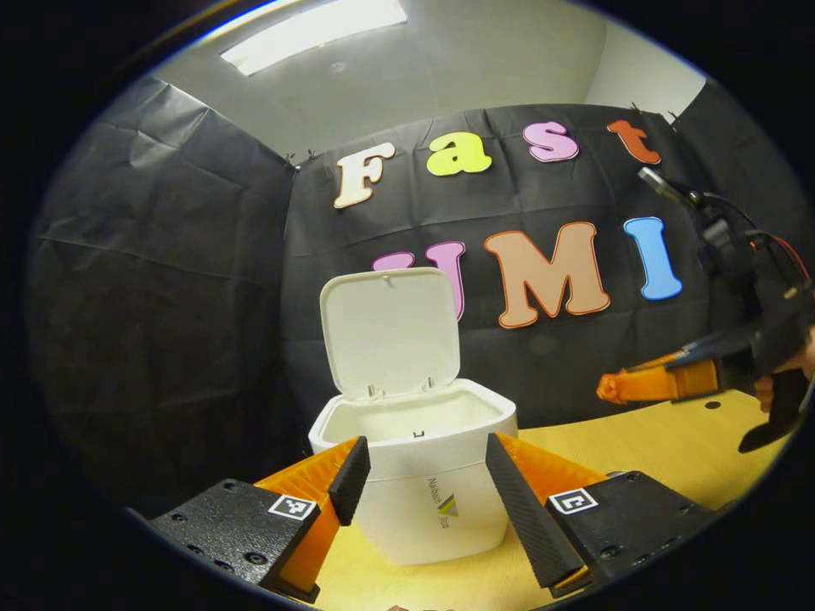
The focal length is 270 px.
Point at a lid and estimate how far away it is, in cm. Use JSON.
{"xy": [388, 308], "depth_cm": 34.2}
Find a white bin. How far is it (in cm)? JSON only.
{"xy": [426, 414], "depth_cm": 34.5}
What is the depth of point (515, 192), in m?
0.693
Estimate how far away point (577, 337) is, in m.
0.632
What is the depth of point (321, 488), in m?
0.081
